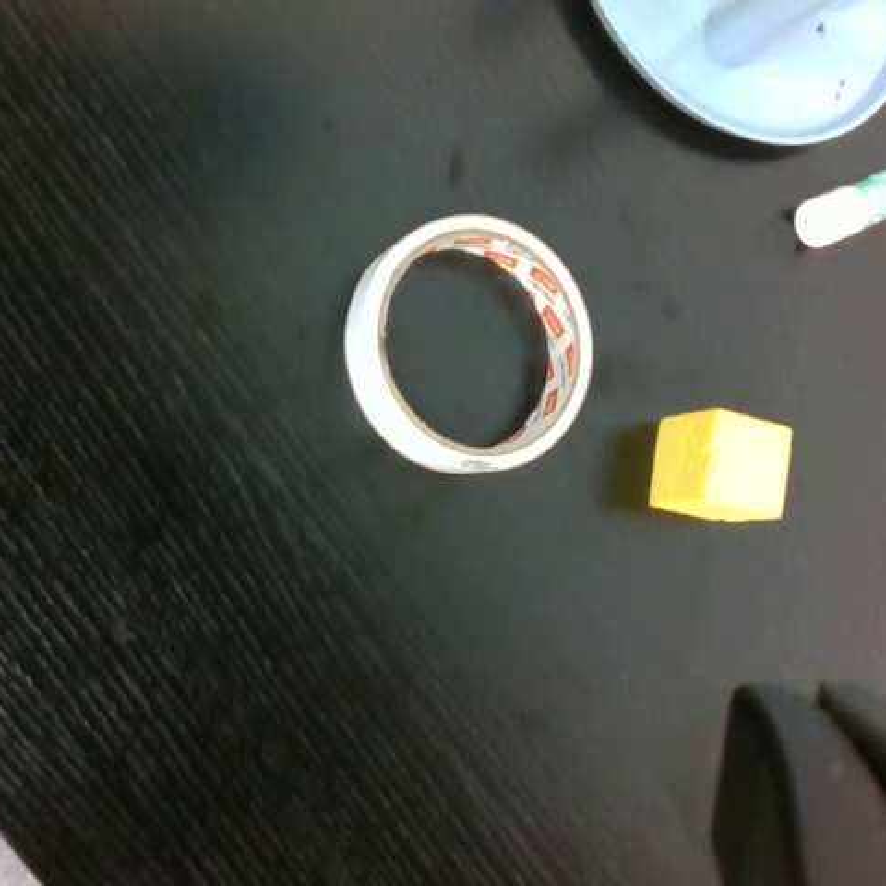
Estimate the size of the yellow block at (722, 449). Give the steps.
True size ≈ 4.8 cm
Edges: (713, 522), (728, 410)
Size in pixels = √((728 - 713)² + (522 - 410)²) = 113 px
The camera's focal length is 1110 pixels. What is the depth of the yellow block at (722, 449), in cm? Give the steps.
Distance = focal length · true size / size in pixels = 1110 · 4.8 / 113 = 47.2 cm
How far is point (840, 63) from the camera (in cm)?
54.4
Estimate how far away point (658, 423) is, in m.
0.488
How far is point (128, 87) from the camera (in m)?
0.407
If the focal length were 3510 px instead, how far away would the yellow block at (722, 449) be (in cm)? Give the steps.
Distance = focal length · true size / size in pixels = 3510 · 4.8 / 113 = 149.1 cm
